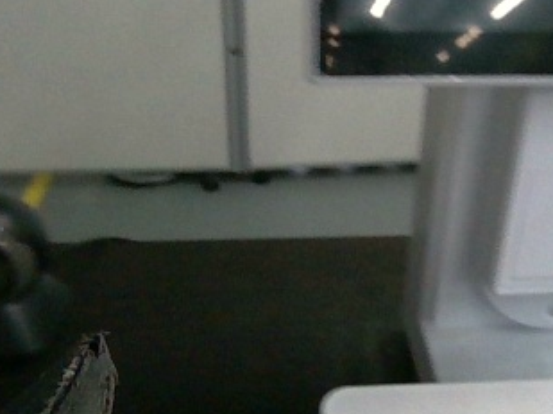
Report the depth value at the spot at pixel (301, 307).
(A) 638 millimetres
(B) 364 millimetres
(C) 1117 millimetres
(A) 638 millimetres
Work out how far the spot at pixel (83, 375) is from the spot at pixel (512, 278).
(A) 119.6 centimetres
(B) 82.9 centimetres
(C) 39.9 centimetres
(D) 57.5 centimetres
(C) 39.9 centimetres
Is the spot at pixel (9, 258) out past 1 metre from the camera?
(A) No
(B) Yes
(A) No
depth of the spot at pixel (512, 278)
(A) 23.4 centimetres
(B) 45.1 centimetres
(B) 45.1 centimetres
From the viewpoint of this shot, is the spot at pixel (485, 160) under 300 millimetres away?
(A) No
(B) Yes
(A) No
